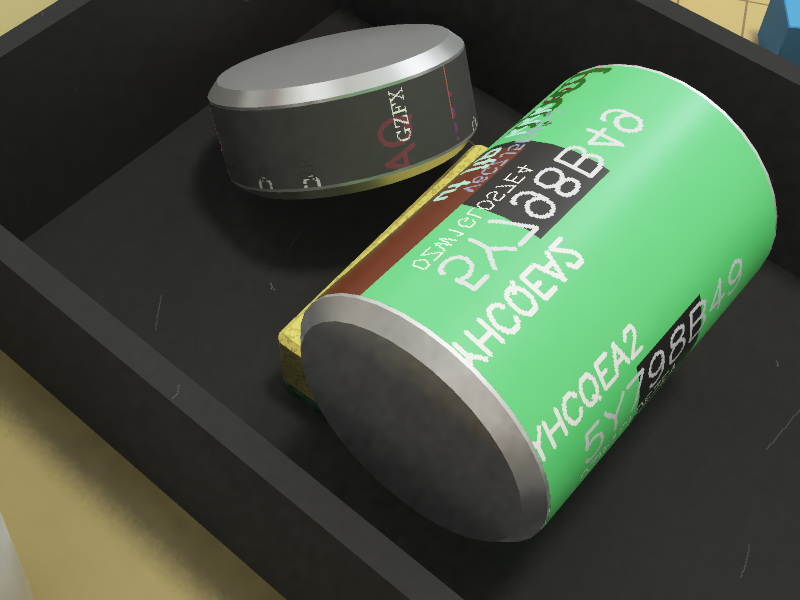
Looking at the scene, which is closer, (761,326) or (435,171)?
(761,326)

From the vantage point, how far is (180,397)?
0.836 feet

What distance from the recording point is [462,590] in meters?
0.30

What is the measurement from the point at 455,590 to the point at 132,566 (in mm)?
91

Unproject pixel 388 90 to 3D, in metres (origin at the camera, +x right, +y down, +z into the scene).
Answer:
(-0.003, -0.061, 0.321)

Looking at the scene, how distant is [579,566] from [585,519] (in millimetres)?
15

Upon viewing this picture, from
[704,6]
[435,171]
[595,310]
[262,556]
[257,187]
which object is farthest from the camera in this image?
[704,6]

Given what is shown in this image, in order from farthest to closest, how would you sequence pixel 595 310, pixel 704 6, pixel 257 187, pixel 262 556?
1. pixel 704 6
2. pixel 257 187
3. pixel 262 556
4. pixel 595 310

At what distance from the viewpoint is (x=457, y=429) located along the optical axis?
0.764 ft

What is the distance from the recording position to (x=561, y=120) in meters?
0.27

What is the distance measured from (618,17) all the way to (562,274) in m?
0.14

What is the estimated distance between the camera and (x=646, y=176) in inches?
10.05

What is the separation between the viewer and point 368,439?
0.27 metres

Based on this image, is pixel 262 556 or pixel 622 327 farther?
pixel 262 556

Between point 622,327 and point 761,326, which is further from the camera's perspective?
point 761,326

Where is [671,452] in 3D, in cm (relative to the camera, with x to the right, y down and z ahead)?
(8.2, 4.6, 33.0)

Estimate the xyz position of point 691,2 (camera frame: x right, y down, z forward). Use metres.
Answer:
(0.122, -0.124, 0.456)

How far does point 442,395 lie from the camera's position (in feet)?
0.75

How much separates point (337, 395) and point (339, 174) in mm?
87

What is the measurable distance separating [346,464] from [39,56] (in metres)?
0.15

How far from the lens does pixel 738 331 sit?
0.36 meters

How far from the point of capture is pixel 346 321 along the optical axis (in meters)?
0.24

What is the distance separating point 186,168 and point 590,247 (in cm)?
19.5
